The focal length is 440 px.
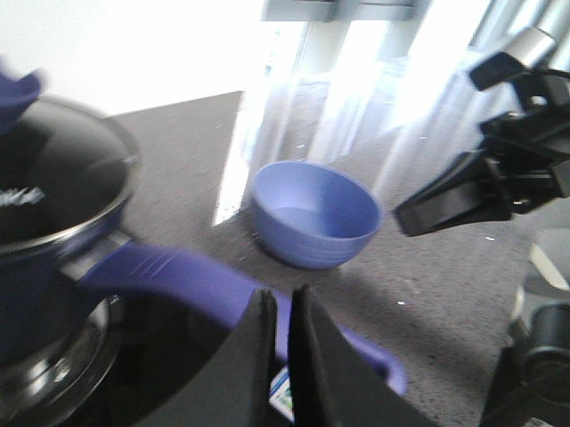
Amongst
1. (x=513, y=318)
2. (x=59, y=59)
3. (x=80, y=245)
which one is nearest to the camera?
(x=80, y=245)

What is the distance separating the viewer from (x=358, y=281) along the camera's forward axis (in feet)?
1.583

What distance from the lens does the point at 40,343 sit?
25.5 centimetres

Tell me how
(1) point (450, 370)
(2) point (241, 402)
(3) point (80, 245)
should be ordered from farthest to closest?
(1) point (450, 370), (3) point (80, 245), (2) point (241, 402)

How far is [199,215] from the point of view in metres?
0.508

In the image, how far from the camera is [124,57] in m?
0.619

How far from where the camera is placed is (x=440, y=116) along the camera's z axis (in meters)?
1.064

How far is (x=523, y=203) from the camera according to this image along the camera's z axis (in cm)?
31.2

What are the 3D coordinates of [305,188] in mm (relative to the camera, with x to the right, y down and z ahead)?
(25, -10, 545)

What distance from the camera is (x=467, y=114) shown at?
3.757ft

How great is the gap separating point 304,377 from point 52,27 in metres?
0.567

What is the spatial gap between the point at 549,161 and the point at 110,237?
28.4 cm

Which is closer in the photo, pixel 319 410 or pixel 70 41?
pixel 319 410

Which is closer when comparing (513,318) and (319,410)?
(319,410)

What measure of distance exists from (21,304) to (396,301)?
14.04 inches

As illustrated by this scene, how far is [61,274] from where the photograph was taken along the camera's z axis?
236 millimetres

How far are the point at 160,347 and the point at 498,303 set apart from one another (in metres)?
0.382

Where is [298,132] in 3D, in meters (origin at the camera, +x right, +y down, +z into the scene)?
(0.023, -0.111, 0.774)

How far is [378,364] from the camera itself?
202 mm

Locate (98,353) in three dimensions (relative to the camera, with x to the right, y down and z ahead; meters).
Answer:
(-0.134, 0.113, 0.318)

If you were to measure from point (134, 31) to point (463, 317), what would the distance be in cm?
55.4

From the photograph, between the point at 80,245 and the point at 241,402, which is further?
the point at 80,245
